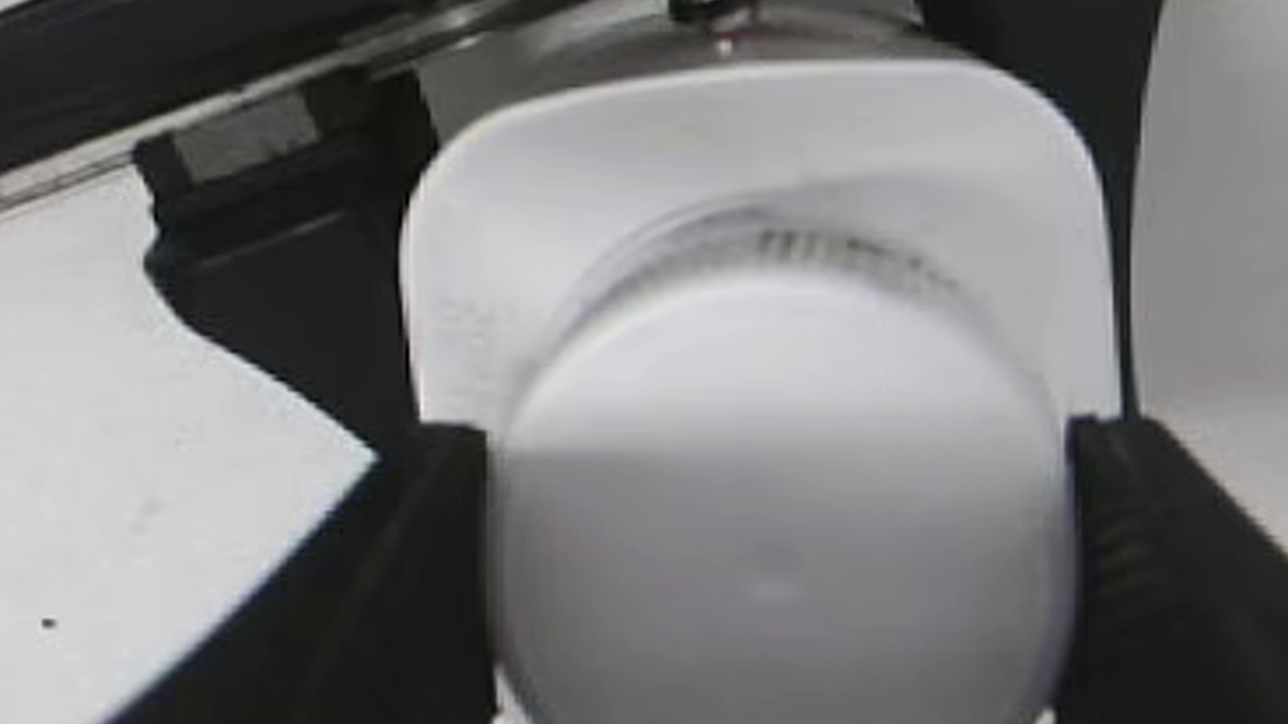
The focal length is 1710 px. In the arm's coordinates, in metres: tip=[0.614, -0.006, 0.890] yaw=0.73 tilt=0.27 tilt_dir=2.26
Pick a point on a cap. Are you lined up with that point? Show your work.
Cap: pixel (764, 589)
Spot straight below the gripper: (782, 549)
Error right in the picture: about -0.002 m
Error up in the picture: about 0.003 m
Picture right, in the arm's axes = (cos(yaw), sin(yaw)) = (cos(0.73), sin(0.73)) = (0.745, 0.667)
Picture up, in the arm's axes = (-sin(yaw), cos(yaw)) = (-0.667, 0.745)
Move = error right * picture right + error up * picture up = -0.002 * (0.745, 0.667) + 0.003 * (-0.667, 0.745) = (-0.003, 0.001) m
New position = tip + move = (0.614, -0.006) + (-0.003, 0.001) = (0.611, -0.005) m
Length of the move = sqrt((-0.003)^2 + 0.001^2) = 0.003 m
Lined up (within 0.02 m)? 0.003 < 0.02, so yes
